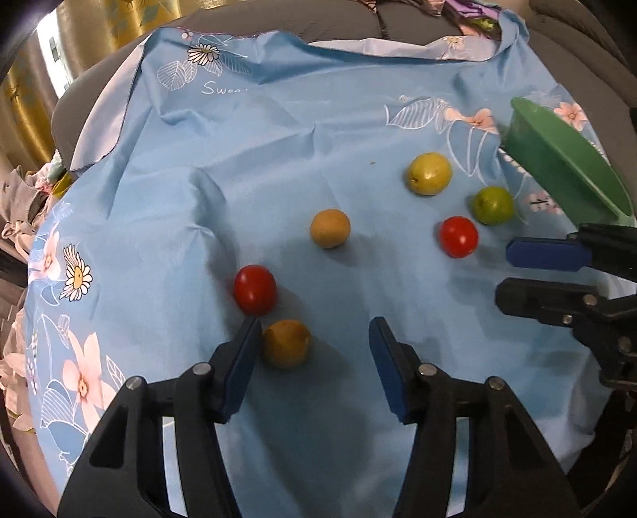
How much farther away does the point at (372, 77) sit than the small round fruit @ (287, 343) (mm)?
224

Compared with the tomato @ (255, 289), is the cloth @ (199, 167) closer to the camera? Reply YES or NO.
NO

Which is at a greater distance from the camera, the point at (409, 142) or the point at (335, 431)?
point at (409, 142)

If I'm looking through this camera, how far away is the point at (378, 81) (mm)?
324

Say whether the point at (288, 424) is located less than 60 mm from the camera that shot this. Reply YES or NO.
NO

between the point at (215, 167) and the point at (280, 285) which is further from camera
point at (215, 167)

